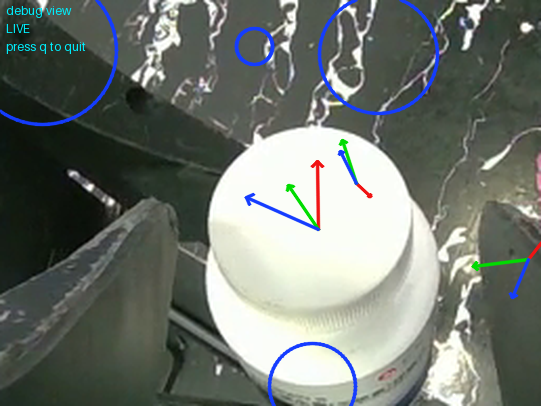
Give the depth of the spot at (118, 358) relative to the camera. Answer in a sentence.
By my estimate, the spot at (118, 358) is 0.110 metres from the camera.
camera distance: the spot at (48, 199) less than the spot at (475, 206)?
Yes
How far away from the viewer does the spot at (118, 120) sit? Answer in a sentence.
From where the picture was taken, the spot at (118, 120) is about 0.197 metres away.
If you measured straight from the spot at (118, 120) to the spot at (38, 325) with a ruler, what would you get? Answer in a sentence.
The spot at (118, 120) and the spot at (38, 325) are 0.109 metres apart.
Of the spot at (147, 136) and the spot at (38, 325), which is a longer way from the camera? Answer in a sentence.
Out of the spot at (147, 136) and the spot at (38, 325), the one further from the camera is the spot at (147, 136).
